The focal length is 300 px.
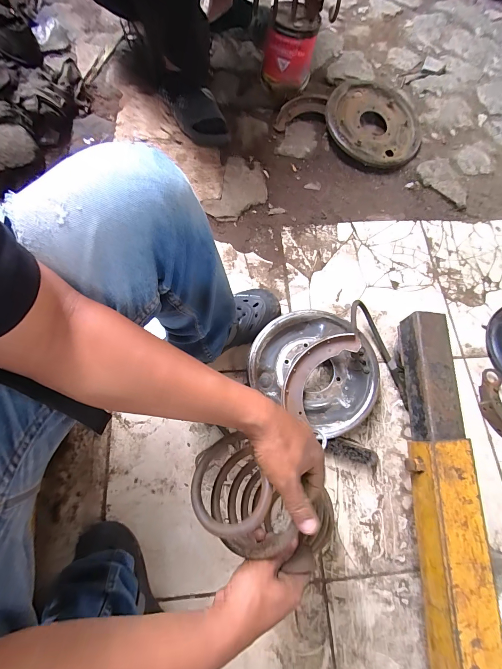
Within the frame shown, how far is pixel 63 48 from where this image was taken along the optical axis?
36.45 inches

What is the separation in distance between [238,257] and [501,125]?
0.96m

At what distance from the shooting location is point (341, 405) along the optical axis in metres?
0.62

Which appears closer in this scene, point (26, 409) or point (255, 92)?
point (26, 409)

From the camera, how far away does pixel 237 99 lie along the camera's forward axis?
0.97m

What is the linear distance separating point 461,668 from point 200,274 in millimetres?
614

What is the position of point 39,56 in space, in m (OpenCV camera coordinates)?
(-0.579, -0.761, 0.834)

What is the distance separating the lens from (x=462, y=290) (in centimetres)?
77.7

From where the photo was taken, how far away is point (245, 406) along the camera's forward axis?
11.99 inches

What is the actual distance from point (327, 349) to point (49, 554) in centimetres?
63.2

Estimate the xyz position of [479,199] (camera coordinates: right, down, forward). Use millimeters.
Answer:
(633, -374, 843)

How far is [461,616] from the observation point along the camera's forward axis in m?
0.41

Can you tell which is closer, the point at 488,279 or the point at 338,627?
the point at 338,627

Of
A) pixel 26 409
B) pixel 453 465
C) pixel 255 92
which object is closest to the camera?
pixel 26 409

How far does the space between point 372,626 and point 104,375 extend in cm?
64.2

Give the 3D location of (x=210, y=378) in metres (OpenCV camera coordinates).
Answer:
(-0.041, 0.044, 0.307)

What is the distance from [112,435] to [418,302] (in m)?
0.76

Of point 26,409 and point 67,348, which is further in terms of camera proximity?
point 26,409

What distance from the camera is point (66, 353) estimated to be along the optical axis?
0.831 ft

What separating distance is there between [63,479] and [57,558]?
0.13m

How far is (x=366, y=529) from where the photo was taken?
1.927ft

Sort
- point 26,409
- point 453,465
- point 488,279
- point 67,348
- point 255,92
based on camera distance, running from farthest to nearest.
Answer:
point 255,92 → point 488,279 → point 453,465 → point 26,409 → point 67,348

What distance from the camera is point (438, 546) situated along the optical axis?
445mm
